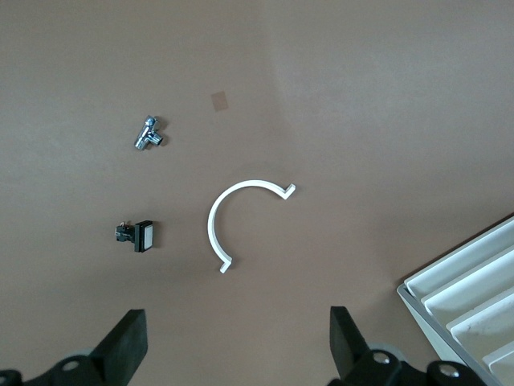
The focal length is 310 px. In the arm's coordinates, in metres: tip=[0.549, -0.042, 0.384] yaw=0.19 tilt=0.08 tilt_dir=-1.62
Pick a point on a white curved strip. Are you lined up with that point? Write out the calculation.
White curved strip: pixel (284, 193)
Going straight down, the gripper lands at: (257, 196)
Gap right in the picture ~ 0.046 m
Gap up in the picture ~ 0.006 m
Picture right, in the arm's axes = (cos(yaw), sin(yaw)) = (cos(0.19), sin(0.19)) = (0.982, 0.189)
Picture up, in the arm's axes = (-sin(yaw), cos(yaw)) = (-0.189, 0.982)
Move = gap right * picture right + gap up * picture up = 0.046 * (0.982, 0.189) + 0.006 * (-0.189, 0.982) = (0.044, 0.015) m
Goal = tip + move = (0.549, -0.042) + (0.044, 0.015) = (0.593, -0.027) m
Length of the move = sqrt(0.044**2 + 0.015**2) = 0.046 m
Lined up (within 0.02 m)? 0.046 >= 0.02, so no
